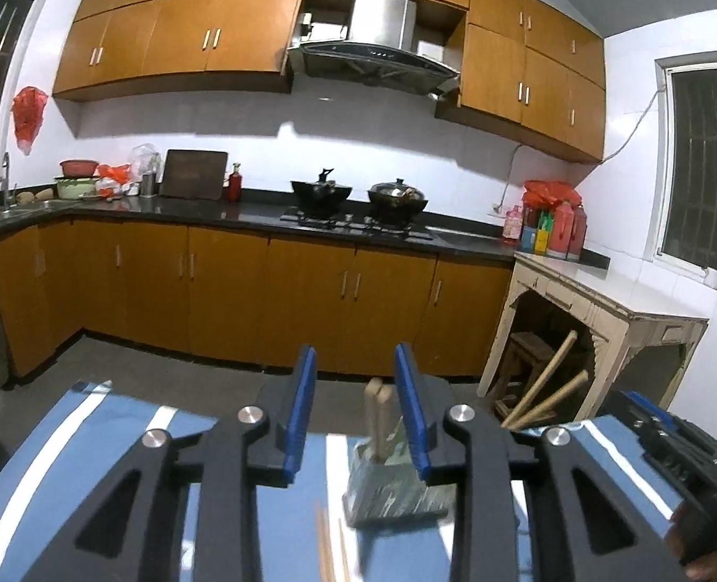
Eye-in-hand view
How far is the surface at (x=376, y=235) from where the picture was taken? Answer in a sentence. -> Its depth is about 1.39 meters.
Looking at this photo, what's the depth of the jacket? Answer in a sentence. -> The camera can't see the jacket from here.
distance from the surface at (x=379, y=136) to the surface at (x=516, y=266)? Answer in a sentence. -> They're about 1.06 meters apart.
